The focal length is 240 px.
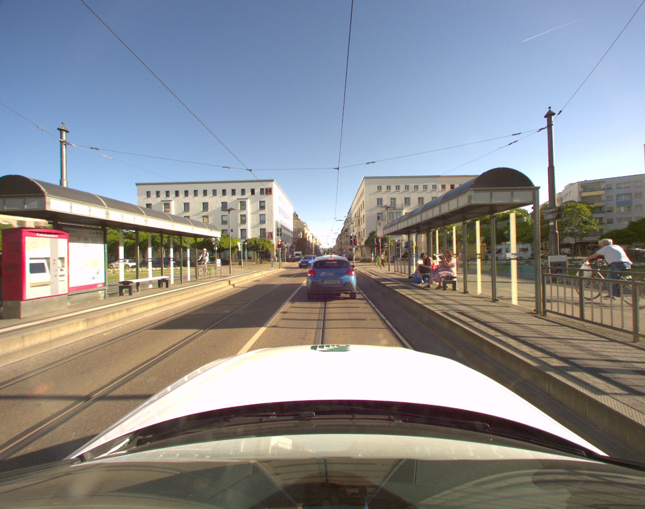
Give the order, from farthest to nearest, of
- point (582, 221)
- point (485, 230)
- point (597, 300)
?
point (582, 221), point (485, 230), point (597, 300)

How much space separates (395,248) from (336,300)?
46.9m

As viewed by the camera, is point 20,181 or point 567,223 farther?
point 567,223

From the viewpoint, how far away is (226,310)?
6825 millimetres

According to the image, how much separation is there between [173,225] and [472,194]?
9.52m

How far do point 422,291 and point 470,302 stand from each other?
1.64 meters

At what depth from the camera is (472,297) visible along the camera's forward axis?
6612 mm

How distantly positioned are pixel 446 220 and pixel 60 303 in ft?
34.8

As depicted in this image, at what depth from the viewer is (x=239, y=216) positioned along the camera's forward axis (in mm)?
52640

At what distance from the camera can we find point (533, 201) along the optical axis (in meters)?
4.86

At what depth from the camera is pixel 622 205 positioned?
188 ft

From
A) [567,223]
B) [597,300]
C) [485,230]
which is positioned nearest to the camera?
[597,300]

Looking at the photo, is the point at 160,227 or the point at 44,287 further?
the point at 160,227

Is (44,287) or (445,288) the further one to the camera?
(445,288)

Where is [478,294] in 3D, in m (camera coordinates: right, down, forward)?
(4.42, 1.20, 7.04)

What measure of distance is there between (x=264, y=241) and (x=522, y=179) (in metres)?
42.2

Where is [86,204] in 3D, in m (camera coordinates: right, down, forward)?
(-5.69, -1.13, 5.70)

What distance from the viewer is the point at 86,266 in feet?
22.9

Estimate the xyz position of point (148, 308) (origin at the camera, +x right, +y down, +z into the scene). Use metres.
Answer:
(-4.89, 1.49, 6.62)

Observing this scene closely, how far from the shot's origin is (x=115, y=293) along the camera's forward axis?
29.0 feet

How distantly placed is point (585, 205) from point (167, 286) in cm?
8114

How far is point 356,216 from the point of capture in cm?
6874

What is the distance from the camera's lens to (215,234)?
12228mm
